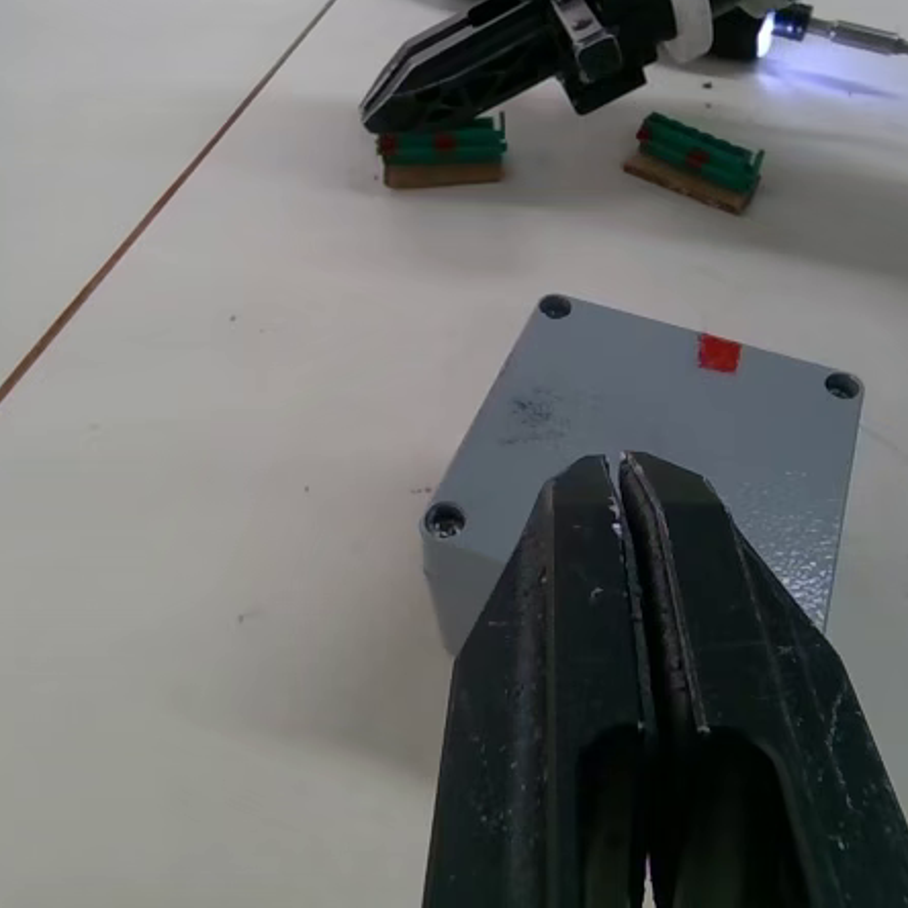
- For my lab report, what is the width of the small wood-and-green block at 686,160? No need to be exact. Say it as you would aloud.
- Two centimetres.
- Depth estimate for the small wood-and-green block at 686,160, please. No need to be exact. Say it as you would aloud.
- Thirty centimetres.
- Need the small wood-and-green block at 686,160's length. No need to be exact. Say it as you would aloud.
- Five centimetres.
